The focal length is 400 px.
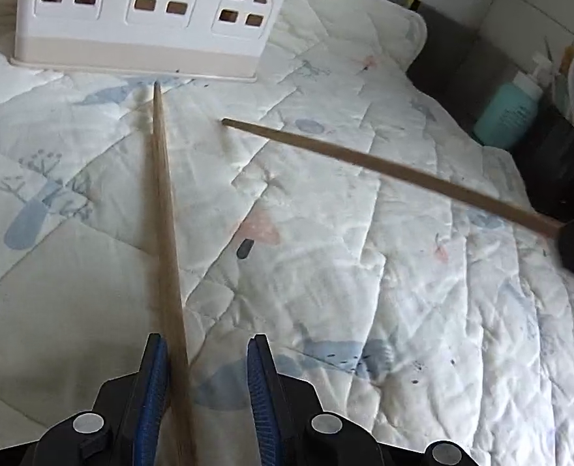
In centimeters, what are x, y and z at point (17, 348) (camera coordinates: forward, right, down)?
(10.4, -8.5, 3.7)

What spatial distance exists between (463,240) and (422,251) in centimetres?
5.6

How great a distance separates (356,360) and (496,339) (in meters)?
0.11

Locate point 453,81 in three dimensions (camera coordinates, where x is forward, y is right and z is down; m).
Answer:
(0.609, 0.292, -0.252)

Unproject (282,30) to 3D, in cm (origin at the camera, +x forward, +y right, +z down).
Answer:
(39.2, 0.3, -21.6)

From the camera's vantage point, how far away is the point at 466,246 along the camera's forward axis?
26.6 cm

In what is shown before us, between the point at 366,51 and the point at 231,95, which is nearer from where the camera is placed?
the point at 231,95

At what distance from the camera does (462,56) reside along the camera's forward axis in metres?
0.57

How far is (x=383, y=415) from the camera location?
0.15 meters

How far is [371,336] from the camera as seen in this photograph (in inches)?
6.78

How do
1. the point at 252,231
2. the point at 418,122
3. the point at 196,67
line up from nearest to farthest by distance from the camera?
the point at 252,231 < the point at 196,67 < the point at 418,122

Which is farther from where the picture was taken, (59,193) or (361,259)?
(361,259)

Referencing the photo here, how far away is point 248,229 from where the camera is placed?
0.611 ft

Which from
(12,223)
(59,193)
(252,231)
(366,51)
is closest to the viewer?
(12,223)

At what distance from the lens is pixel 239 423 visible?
12.2cm

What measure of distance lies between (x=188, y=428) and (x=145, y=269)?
0.209ft

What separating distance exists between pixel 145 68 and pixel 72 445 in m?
0.25

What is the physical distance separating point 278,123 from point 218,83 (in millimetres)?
57

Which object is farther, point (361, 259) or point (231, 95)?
point (231, 95)

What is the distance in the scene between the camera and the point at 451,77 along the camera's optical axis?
60.0cm

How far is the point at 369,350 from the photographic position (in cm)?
16.6

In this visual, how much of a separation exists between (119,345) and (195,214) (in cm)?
7.5

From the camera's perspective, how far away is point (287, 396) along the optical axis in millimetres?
92
